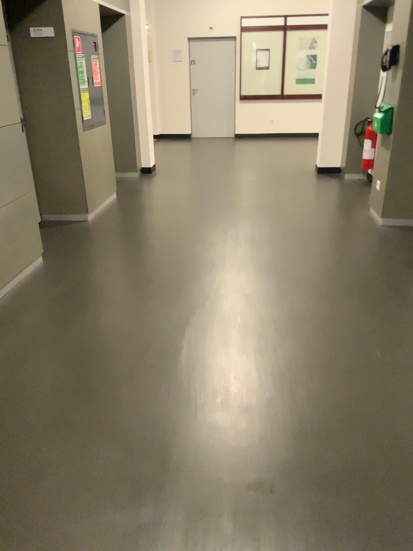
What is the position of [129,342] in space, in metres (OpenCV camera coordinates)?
(-0.44, 0.42, 2.62)

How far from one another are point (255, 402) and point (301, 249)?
199 centimetres

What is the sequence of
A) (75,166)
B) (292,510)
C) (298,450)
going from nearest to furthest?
(292,510) → (298,450) → (75,166)

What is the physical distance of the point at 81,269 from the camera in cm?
358

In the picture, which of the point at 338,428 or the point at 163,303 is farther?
the point at 163,303

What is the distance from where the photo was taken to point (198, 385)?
2.24 m

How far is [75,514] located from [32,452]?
385mm

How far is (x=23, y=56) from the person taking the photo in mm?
4133

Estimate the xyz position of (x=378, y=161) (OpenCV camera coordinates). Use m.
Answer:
(1.72, -1.07, 4.53)

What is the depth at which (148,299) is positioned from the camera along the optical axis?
309 centimetres

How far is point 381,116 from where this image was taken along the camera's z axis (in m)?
4.42

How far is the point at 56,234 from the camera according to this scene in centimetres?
439

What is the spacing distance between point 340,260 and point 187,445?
88.5 inches

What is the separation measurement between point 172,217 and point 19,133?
1.81 m

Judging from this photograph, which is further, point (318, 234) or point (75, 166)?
point (75, 166)

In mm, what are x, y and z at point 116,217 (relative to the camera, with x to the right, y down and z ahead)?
(-942, -548, 4801)

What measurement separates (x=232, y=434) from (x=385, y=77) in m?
3.88

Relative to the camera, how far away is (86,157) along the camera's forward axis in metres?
4.61

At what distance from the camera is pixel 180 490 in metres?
1.68

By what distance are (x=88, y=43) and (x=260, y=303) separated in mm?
3294

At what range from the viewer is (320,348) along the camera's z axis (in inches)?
99.6

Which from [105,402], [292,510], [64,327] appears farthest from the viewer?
[64,327]

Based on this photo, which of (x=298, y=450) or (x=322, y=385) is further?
(x=322, y=385)
